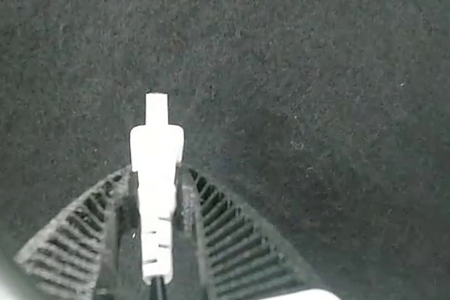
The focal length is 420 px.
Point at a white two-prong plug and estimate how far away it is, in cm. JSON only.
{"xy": [156, 147], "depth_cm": 12.9}
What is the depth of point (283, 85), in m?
0.188
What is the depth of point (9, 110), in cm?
18.7
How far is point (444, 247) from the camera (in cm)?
18.0
